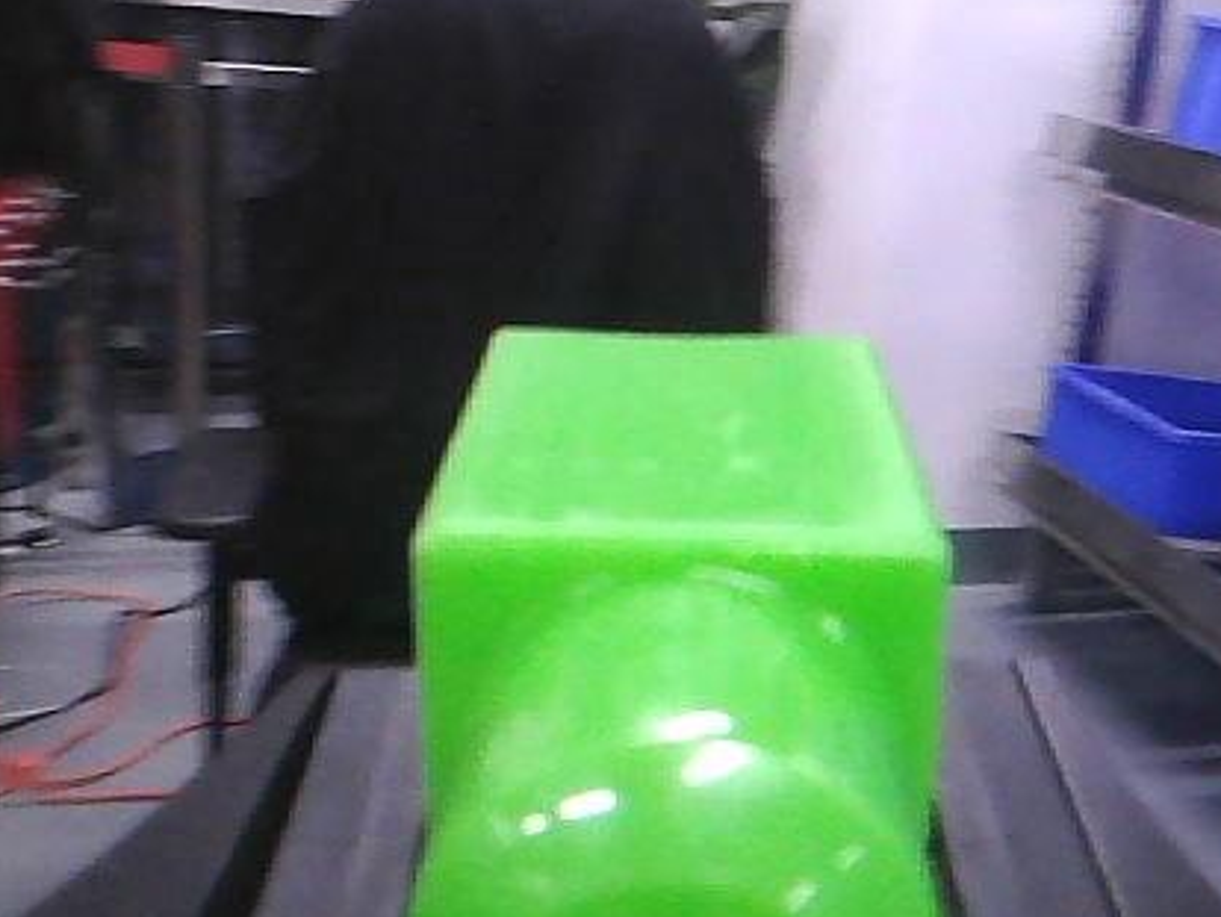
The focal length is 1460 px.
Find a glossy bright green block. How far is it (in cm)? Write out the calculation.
Position in the image: (685, 555)
Edge pixels: (426, 722), (936, 729)
Apparent size = sqrt((936 - 426)^2 + (729 - 722)^2) = 510 px
Real size ≈ 3.0 cm
Distance from the camera = focal length * real size / apparent size = 1460 * 3.0 / 510 = 8.6 cm
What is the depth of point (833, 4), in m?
2.599
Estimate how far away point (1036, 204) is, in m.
2.491
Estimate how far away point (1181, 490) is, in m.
2.080
